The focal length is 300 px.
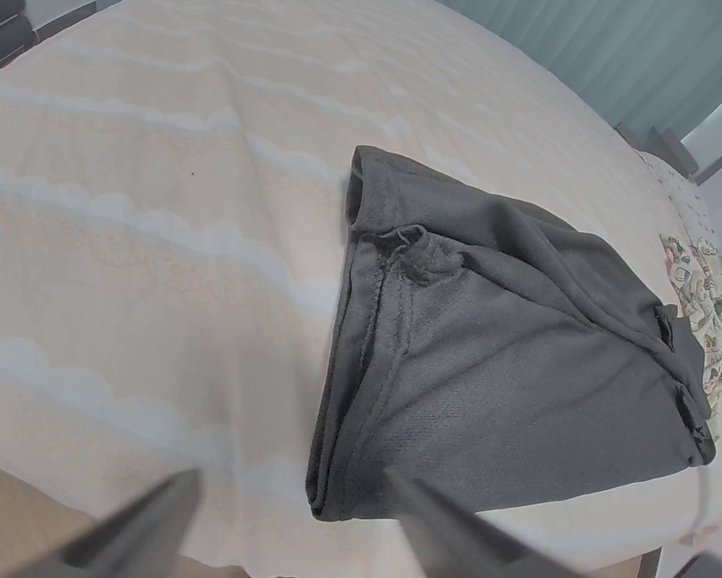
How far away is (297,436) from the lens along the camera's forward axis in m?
0.10

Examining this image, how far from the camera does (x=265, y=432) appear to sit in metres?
0.09

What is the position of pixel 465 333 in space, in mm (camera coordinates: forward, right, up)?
(160, 57, -23)

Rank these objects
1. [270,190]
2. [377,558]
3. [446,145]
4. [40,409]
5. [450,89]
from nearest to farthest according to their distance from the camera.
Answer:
[40,409], [377,558], [270,190], [446,145], [450,89]

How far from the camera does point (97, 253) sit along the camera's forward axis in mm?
93

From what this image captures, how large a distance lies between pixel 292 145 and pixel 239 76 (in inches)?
3.51

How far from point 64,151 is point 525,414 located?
0.31 meters

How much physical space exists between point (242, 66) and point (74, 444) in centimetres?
26.6

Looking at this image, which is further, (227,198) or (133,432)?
(227,198)

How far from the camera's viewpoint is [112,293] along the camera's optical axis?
0.09 metres

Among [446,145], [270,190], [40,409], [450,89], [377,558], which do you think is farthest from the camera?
[450,89]

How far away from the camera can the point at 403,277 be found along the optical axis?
0.16 meters

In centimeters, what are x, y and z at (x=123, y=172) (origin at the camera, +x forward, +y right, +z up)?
(11.4, -11.3, 6.2)

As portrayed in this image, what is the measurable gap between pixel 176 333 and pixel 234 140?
0.11 m

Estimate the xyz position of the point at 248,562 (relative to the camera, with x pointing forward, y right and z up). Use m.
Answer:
(0.079, -0.037, -0.103)

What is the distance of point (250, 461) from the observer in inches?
3.49

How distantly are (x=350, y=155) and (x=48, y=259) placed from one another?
170 mm

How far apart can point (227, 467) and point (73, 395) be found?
0.209 feet

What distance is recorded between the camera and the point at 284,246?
13.0 centimetres

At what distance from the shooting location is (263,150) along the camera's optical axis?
0.15 metres

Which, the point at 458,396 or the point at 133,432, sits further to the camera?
the point at 458,396

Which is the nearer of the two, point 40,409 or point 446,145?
point 40,409

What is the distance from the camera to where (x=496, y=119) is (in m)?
0.32
